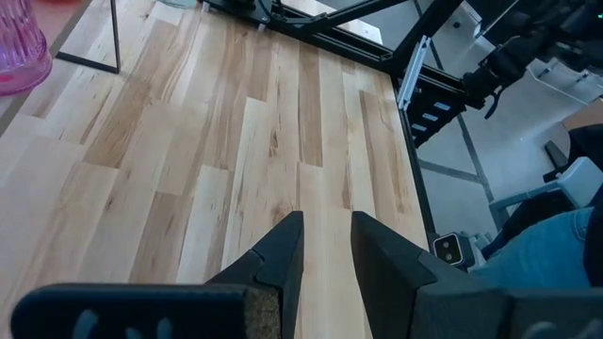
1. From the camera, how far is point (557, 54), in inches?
roughly 23.7 inches
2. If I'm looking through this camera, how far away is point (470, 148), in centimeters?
roughly 234.2 centimeters
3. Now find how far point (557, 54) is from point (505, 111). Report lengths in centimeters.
roughly 281.1 centimeters
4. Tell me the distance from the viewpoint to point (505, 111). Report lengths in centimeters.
roughly 296.6 centimeters
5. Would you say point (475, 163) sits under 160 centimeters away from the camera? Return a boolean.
false
